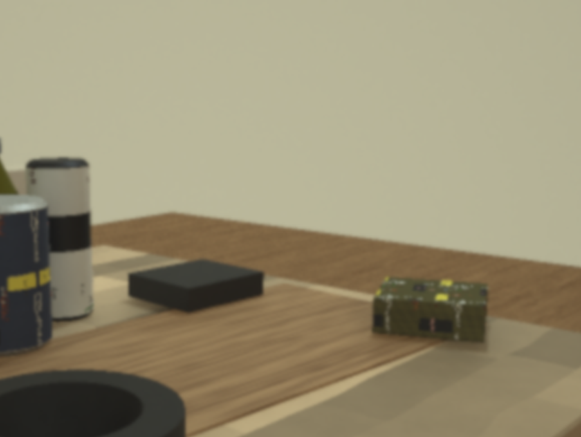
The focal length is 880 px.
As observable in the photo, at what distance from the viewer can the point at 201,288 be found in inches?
29.52

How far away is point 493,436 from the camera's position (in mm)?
507

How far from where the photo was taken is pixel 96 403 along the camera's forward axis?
428 mm

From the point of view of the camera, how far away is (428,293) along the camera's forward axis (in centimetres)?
70.9

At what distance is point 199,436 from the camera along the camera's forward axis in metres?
0.492

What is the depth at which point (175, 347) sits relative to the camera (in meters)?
0.646

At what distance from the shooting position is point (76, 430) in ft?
1.416

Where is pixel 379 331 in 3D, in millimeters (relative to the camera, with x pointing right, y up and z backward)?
(69, -88, -694)

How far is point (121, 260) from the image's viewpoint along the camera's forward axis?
3.173ft

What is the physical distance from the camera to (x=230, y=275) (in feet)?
2.590
